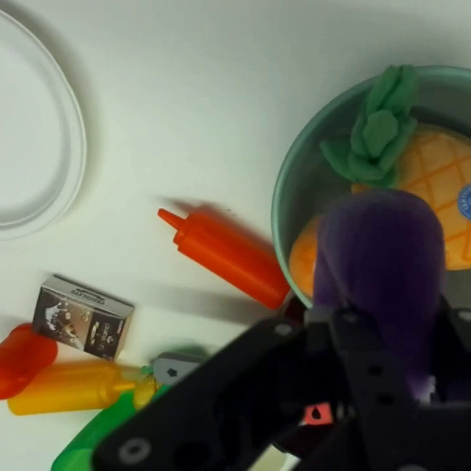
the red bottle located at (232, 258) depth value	35.3 centimeters
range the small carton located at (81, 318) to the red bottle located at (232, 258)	14.7 centimeters
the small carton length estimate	7.8 centimeters
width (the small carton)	5.3 centimeters
